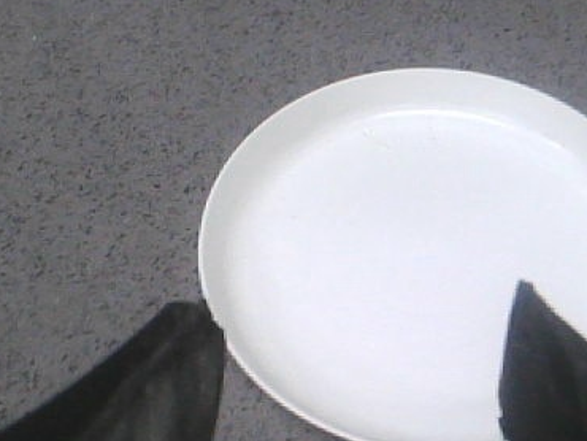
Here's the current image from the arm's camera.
What's the distance to the plate at (435, 249) from the camera position?
a) 0.32 m b) 0.18 m c) 0.10 m
a
Estimate, in the real 3D scene, the distance from the spot at (140, 124) to the plate at (435, 249).
a) 0.16 m b) 0.28 m c) 0.87 m d) 0.49 m
a
Let me know the depth of the spot at (13, 70).
a) 0.42 m b) 0.22 m
a
Along the viewing direction, how far away is the spot at (429, 424)?
a) 0.40 m b) 0.27 m c) 0.60 m d) 0.18 m
b
Estimate depth: the spot at (272, 73).
a) 0.10 m b) 0.25 m c) 0.16 m d) 0.40 m
d
Depth to the spot at (140, 124), please.
a) 0.38 m b) 0.79 m
a
What's the depth of the spot at (156, 92) in this frame?
a) 0.76 m b) 0.40 m c) 1.45 m d) 2.77 m
b
